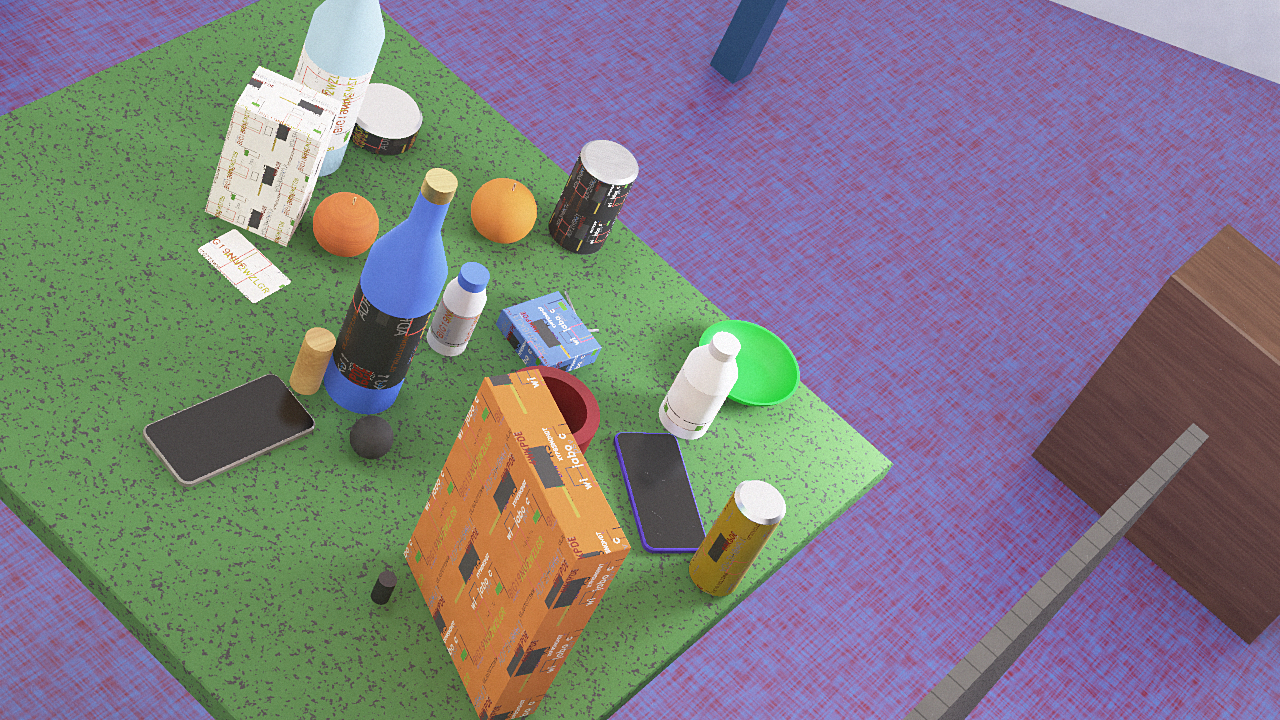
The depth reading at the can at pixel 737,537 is 2.12 m.
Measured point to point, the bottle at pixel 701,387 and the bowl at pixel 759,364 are 0.18 m apart.
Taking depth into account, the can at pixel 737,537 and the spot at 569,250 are 0.46 m apart.
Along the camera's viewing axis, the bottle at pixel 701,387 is 2.25 m out.
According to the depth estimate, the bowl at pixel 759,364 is 2.41 m from the camera.
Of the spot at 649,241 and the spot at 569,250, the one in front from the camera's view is the spot at 569,250.
